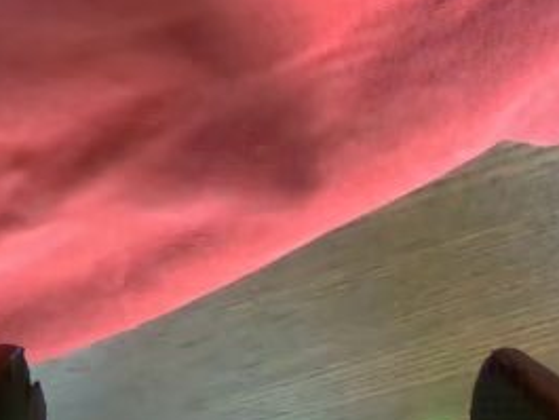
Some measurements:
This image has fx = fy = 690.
<question>If I'm looking through this camera, how far away is pixel <127, 233> in inches?</question>
<answer>6.5 inches</answer>
<question>Tell me the distance from the camera to pixel <129, 254>. I need it in inches.</question>
<answer>6.7 inches</answer>
<question>Estimate the camera's range to pixel <131, 307>. I need it in inches.</question>
<answer>7.1 inches</answer>
<question>Distance of pixel <11, 250> from the lens in inches?</question>
<answer>6.8 inches</answer>
